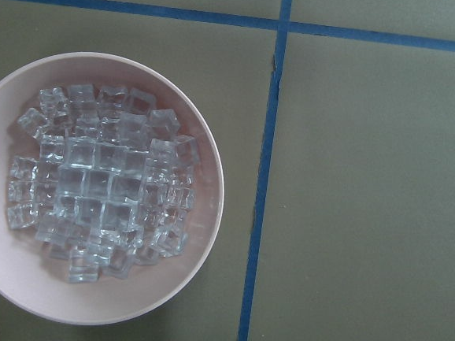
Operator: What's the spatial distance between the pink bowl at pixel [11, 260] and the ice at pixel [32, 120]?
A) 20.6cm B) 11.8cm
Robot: B) 11.8cm
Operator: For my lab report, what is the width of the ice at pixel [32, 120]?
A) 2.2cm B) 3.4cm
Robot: A) 2.2cm
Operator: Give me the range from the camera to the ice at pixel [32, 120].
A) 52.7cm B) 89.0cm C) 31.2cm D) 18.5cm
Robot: C) 31.2cm
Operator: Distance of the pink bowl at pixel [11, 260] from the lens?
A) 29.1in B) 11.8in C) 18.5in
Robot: B) 11.8in
